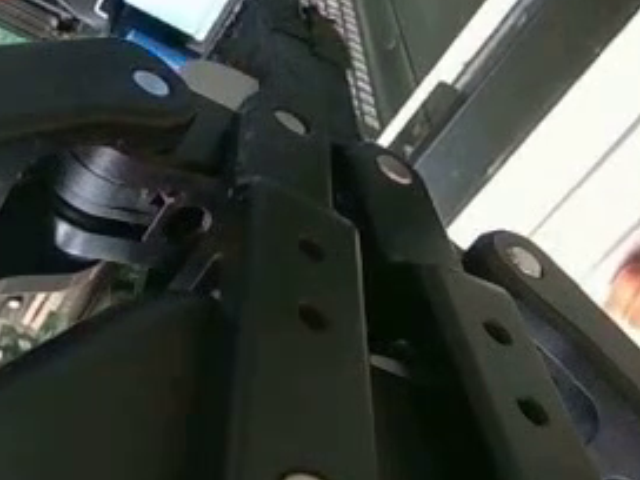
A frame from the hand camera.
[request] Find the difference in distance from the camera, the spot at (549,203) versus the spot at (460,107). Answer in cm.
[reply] Roughly 24.5 centimeters.
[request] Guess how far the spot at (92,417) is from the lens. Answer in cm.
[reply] Roughly 7.1 centimeters.
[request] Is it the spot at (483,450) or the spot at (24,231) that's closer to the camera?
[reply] The spot at (483,450).
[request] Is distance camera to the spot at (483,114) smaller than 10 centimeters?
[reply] No.
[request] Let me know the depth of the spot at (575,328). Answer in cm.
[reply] Roughly 11.5 centimeters.
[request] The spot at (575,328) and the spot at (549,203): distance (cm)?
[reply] Roughly 35.7 centimeters.
